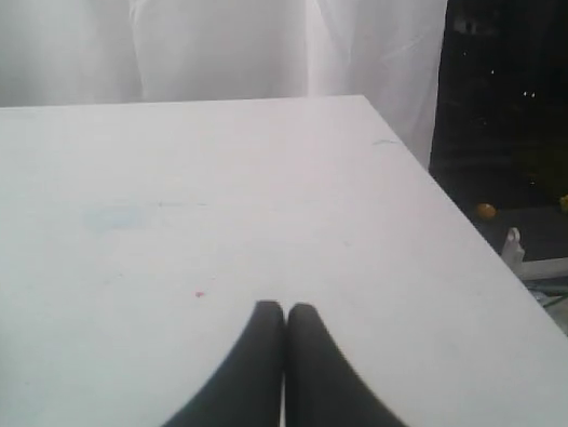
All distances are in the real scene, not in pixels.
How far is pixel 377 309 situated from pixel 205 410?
307 mm

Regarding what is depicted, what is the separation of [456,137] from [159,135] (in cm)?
203.6

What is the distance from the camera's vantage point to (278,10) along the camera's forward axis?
2.363ft

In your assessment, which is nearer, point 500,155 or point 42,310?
point 42,310

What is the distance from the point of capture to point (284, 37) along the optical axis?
2.434ft

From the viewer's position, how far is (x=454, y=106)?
8.885 feet

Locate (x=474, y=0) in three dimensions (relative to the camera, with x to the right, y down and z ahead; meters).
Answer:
(0.976, -1.090, 2.712)

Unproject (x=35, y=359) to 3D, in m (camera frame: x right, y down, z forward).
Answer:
(-0.155, 0.090, 0.338)

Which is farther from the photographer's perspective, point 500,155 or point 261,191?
point 500,155

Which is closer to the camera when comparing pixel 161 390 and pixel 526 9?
pixel 161 390

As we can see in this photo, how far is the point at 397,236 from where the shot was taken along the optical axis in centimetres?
44.3

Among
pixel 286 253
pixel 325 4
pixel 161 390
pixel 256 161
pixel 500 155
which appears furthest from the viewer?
pixel 500 155

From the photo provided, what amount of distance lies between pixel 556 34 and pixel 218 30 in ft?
7.92

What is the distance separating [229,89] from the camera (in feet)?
2.52

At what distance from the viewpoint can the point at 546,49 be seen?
2630 millimetres

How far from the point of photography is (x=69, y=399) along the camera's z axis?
31.3cm

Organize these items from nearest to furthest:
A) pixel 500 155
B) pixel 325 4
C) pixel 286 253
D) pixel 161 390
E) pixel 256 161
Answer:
pixel 161 390 → pixel 286 253 → pixel 256 161 → pixel 325 4 → pixel 500 155

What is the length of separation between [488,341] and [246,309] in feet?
0.52

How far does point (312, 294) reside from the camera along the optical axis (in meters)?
0.38

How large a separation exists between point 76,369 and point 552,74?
2875 millimetres

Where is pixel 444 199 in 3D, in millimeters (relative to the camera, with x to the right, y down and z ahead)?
(148, -13, 493)

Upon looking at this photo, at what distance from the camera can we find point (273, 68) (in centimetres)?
76.3

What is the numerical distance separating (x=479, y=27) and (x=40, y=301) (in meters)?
2.85
